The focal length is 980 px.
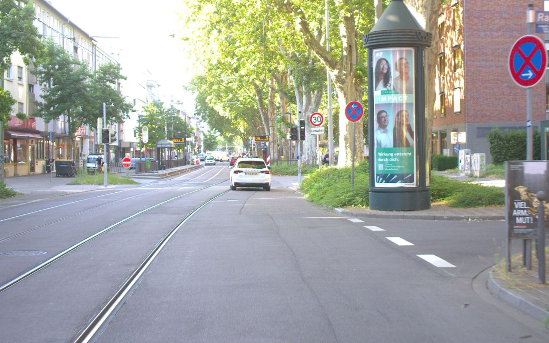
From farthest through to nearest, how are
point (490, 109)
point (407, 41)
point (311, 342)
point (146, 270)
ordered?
point (490, 109)
point (407, 41)
point (146, 270)
point (311, 342)

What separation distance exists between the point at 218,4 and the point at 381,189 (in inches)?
813

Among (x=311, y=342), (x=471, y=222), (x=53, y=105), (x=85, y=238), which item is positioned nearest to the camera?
(x=311, y=342)

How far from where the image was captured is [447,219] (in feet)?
73.2

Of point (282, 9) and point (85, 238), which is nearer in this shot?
point (85, 238)

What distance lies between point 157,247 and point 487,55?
185ft

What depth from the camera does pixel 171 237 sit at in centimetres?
1804

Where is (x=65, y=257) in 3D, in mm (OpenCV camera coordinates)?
(-3142, 1345, 14881)

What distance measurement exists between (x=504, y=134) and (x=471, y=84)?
363 inches

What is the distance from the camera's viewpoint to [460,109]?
240ft

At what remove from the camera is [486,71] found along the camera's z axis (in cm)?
6925

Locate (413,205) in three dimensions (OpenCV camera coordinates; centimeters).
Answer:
(343, 92, 2392)

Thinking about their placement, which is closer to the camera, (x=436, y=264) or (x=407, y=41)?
(x=436, y=264)

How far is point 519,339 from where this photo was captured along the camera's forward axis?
26.0ft

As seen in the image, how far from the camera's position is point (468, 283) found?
434 inches

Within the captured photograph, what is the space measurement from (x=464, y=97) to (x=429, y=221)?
170 feet

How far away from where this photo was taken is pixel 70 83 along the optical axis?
241 ft

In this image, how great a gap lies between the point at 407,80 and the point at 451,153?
47.2 meters

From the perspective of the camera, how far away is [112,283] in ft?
37.8

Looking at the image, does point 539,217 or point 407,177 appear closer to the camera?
point 539,217

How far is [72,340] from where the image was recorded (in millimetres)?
7985

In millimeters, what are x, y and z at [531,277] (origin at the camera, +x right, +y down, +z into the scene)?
(2852, 1194, 10781)

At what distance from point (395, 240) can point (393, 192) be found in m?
7.65
